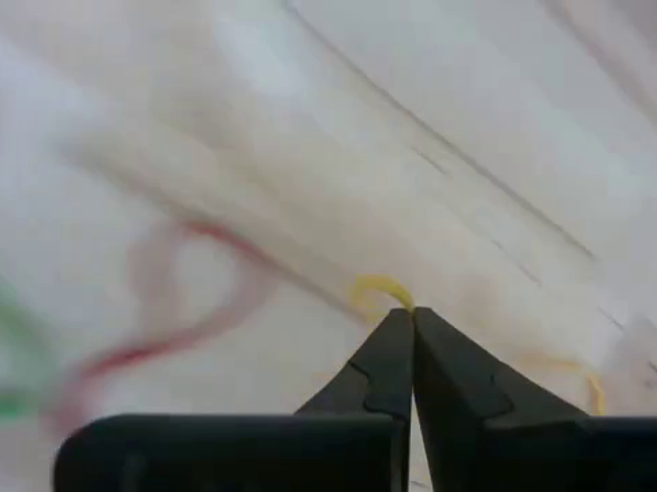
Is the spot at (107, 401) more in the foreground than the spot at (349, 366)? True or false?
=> false
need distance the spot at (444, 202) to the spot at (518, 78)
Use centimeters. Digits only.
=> 5.6
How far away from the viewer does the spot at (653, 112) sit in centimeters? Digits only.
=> 17.2
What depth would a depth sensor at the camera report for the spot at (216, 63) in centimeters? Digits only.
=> 15.2
